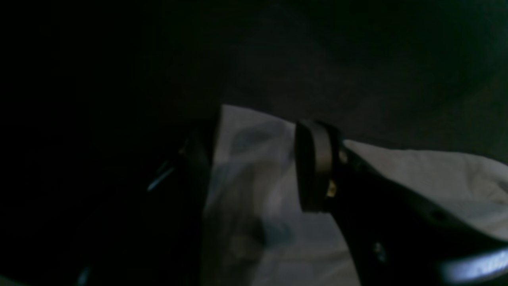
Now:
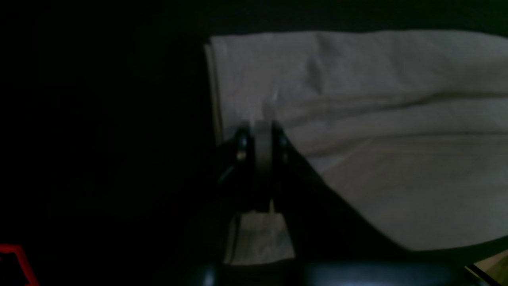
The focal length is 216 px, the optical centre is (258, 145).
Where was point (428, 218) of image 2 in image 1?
out of view
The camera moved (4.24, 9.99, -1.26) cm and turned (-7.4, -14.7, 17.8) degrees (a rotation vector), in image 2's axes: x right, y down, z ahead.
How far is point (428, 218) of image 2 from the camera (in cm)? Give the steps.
In image 1: out of view, so can't triangulate
Depth ≈ 18.4 cm
